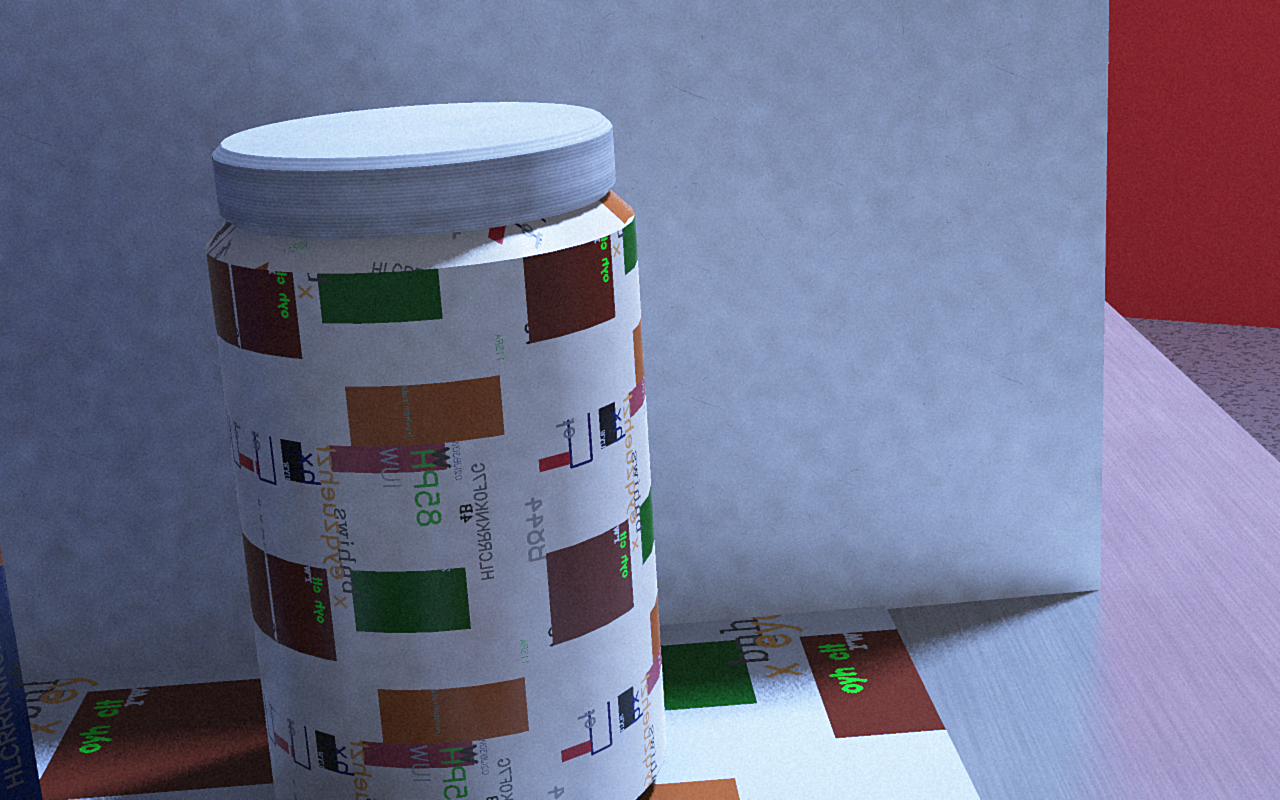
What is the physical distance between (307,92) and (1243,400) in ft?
8.476

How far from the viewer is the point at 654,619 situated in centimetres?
37.9

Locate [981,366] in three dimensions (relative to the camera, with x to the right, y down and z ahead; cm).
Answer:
(8.8, -0.9, 46.3)

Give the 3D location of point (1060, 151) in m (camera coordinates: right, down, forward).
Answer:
(0.105, -0.062, 0.449)

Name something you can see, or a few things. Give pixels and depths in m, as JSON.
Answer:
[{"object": "jar", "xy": [441, 452], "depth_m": 0.332}]

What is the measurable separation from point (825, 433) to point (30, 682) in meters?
0.214

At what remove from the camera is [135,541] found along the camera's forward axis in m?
0.455

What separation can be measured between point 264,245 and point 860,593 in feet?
0.682

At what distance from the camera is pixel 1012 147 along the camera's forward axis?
44.8 cm

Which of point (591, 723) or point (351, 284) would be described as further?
point (591, 723)

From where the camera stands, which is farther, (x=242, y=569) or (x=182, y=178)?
(x=242, y=569)

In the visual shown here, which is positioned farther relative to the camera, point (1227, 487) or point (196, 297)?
point (1227, 487)

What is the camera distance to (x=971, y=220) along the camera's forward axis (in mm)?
452

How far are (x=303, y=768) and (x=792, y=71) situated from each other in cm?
20.1

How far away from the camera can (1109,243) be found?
3.315 meters

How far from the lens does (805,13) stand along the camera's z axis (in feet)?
1.425

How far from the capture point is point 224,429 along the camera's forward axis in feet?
1.475

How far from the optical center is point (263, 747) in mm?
420
